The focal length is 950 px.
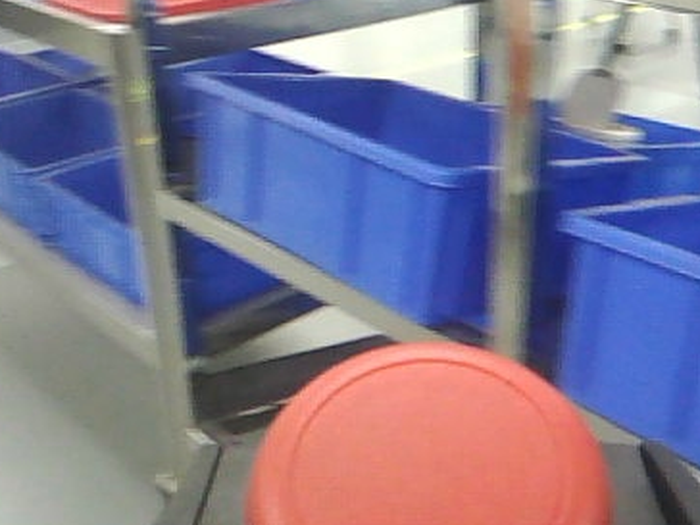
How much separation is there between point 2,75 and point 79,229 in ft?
3.568

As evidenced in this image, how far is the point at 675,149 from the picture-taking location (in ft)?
4.433

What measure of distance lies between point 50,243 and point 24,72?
873 millimetres

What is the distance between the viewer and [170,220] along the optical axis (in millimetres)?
1376

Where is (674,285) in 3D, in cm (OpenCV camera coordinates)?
(26.1, 1.9, 74.8)

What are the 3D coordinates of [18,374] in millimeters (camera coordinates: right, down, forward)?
(-729, 248, 2190)

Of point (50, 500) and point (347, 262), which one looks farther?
point (50, 500)

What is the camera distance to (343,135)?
1.003 metres

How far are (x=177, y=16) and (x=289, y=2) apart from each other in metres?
0.179

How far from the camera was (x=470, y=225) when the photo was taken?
37.14 inches

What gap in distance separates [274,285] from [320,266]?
1.935ft

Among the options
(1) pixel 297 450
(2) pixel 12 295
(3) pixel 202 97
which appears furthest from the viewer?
(2) pixel 12 295

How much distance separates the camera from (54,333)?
92.40 inches

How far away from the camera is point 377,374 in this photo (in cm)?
11.3

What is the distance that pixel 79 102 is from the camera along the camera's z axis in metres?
2.277

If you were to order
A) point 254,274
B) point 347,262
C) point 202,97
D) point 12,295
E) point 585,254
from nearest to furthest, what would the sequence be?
point 585,254 → point 347,262 → point 202,97 → point 254,274 → point 12,295

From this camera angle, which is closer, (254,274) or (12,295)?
(254,274)

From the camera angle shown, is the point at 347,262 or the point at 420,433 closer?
the point at 420,433

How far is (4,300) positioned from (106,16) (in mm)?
1325

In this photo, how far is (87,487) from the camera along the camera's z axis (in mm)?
1816

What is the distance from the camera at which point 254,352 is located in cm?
173.0

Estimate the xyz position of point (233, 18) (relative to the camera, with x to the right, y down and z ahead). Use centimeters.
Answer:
(-16.5, -35.1, 138.9)

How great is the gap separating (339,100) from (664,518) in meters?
1.300
